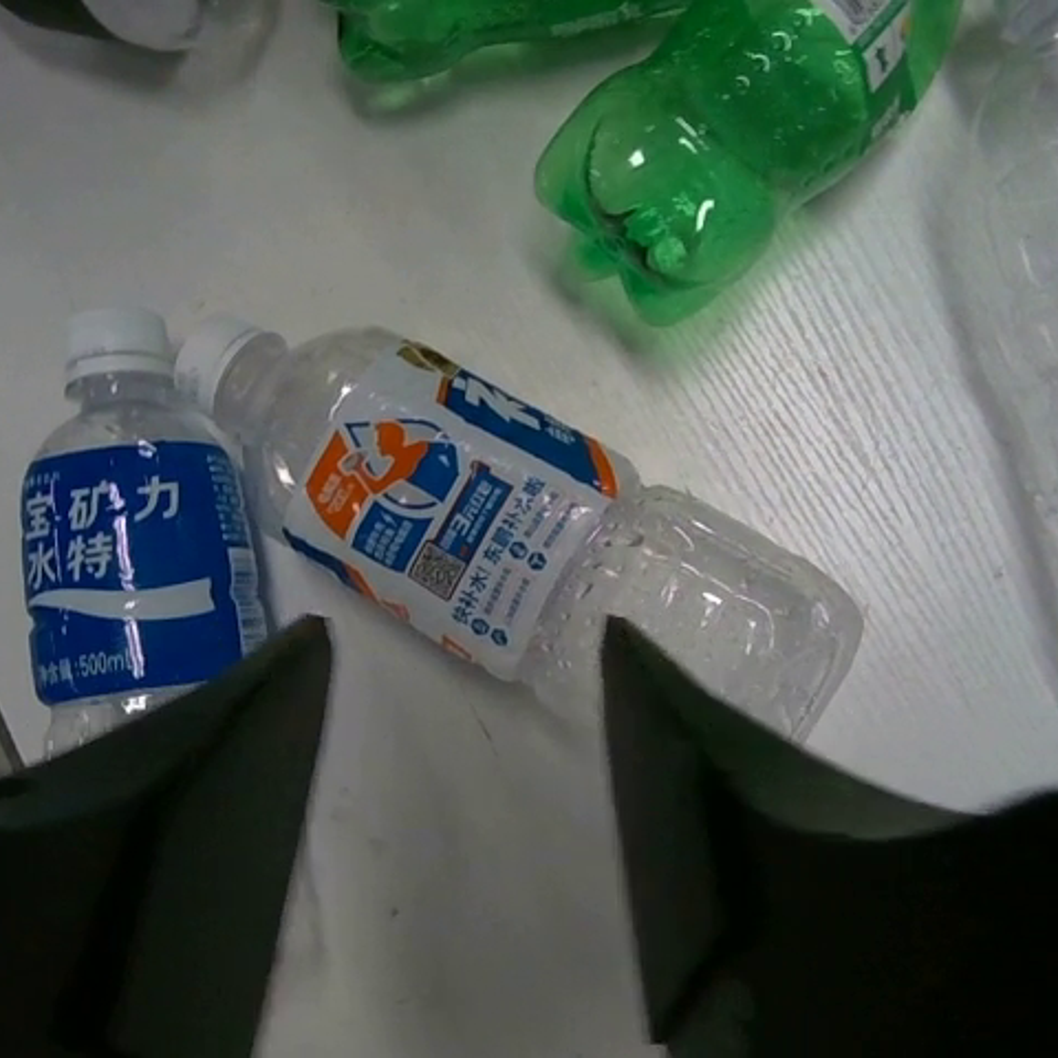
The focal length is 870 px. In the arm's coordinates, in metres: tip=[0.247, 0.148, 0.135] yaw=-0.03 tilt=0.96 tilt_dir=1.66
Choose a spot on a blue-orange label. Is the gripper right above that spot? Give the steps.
Blue-orange label: pixel (479, 541)
Going straight down, the gripper lands at: (516, 626)
Offset right in the image ≈ -0.009 m
Offset up in the image ≈ 0.021 m
Image right, in the arm's axes = (cos(yaw), sin(yaw)) = (cos(-0.03), sin(-0.03)) = (1.000, -0.030)
Image up, in the arm's axes = (-sin(yaw), cos(yaw)) = (0.030, 1.000)
Move = offset right × image right + offset up × image up = -0.009 × (1.000, -0.030) + 0.021 × (0.030, 1.000) = (-0.008, 0.021) m
New position = tip + move = (0.247, 0.148) + (-0.008, 0.021) = (0.239, 0.169) m
Distance to move = √((-0.008)² + 0.021²) = 0.022 m
Lined up (within 0.02 m)? 0.022 ≥ 0.02, so no
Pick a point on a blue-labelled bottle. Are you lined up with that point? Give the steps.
Blue-labelled bottle: pixel (137, 552)
Going straight down, the gripper lands at: (516, 626)
Offset right in the image ≈ -0.104 m
Offset up in the image ≈ 0.019 m
Image right, in the arm's axes = (cos(yaw), sin(yaw)) = (cos(-0.03), sin(-0.03)) = (1.000, -0.030)
Image up, in the arm's axes = (-sin(yaw), cos(yaw)) = (0.030, 1.000)
Move = offset right × image right + offset up × image up = -0.104 × (1.000, -0.030) + 0.019 × (0.030, 1.000) = (-0.103, 0.022) m
New position = tip + move = (0.247, 0.148) + (-0.103, 0.022) = (0.144, 0.170) m
Distance to move = √((-0.103)² + 0.022²) = 0.105 m
Lined up (within 0.02 m)? 0.105 ≥ 0.02, so no
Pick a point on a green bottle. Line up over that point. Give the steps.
Green bottle: pixel (743, 133)
Going straight down, the gripper lands at: (516, 626)
Offset right in the image ≈ 0.055 m
Offset up in the image ≈ 0.120 m
Image right, in the arm's axes = (cos(yaw), sin(yaw)) = (cos(-0.03), sin(-0.03)) = (1.000, -0.030)
Image up, in the arm's axes = (-sin(yaw), cos(yaw)) = (0.030, 1.000)
Move = offset right × image right + offset up × image up = 0.055 × (1.000, -0.030) + 0.120 × (0.030, 1.000) = (0.059, 0.118) m
New position = tip + move = (0.247, 0.148) + (0.059, 0.118) = (0.306, 0.266) m
Distance to move = √(0.059² + 0.118²) = 0.132 m
Lined up before the move (within 0.02 m)? 0.132 ≥ 0.02, so no
